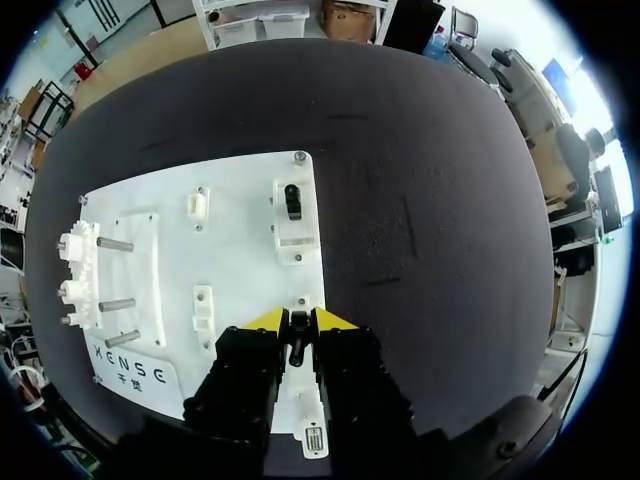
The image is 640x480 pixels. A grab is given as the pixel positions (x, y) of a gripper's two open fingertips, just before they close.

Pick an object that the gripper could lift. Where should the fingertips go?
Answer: [[182, 210], [218, 207]]

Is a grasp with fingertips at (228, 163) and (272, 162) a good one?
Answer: No

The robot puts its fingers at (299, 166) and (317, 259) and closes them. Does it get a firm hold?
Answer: Yes

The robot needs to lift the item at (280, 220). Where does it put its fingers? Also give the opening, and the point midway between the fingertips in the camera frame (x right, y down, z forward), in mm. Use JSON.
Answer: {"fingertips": [[262, 212], [324, 204]], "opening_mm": 41, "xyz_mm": [-10, -17, 137]}

